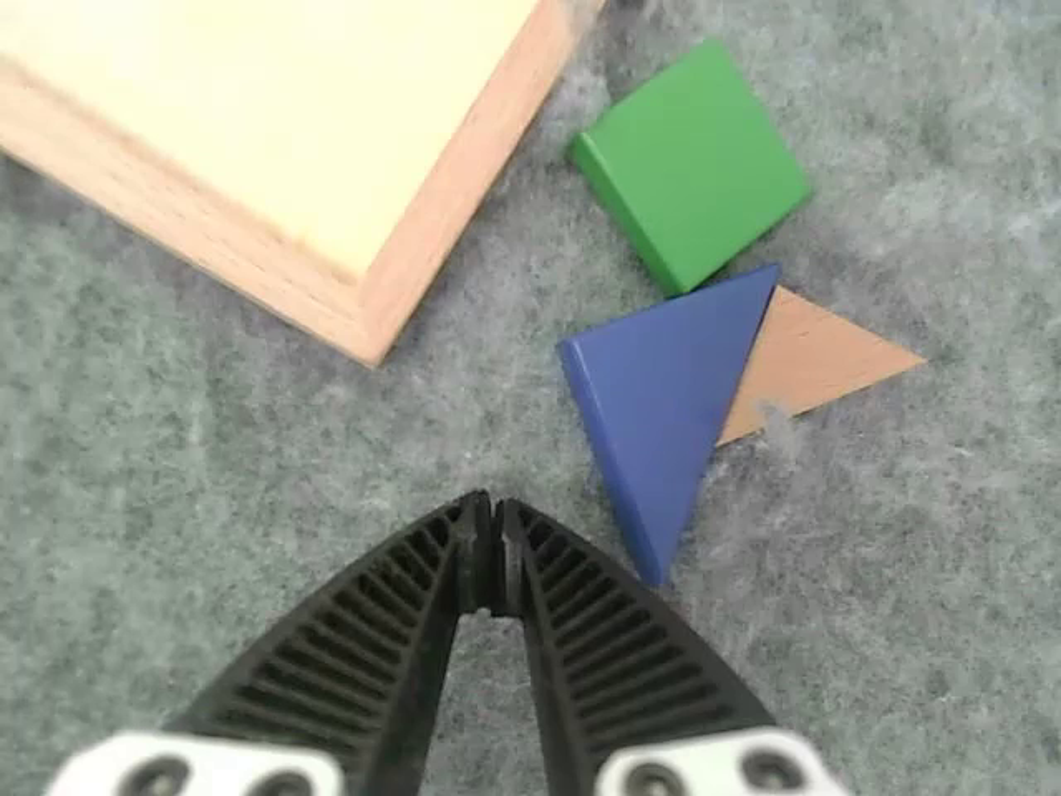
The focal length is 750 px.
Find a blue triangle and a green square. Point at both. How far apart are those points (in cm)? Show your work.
Blue triangle: pixel (654, 377), depth ≈ 13.8 cm
Green square: pixel (687, 161), depth ≈ 14.2 cm
Offset across the image ≈ 4.2 cm
Depth offset = 14.2 - 13.8 = 0.4 cm
Total distance = sqrt(offset across the image^2 + depth offset^2) = sqrt(4.2^2 + 0.4^2) = 4.2 cm
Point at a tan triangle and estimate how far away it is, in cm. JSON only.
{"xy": [813, 357], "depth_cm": 14.7}
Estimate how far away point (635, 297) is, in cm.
14.8
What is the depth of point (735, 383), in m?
0.143
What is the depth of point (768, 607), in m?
0.150
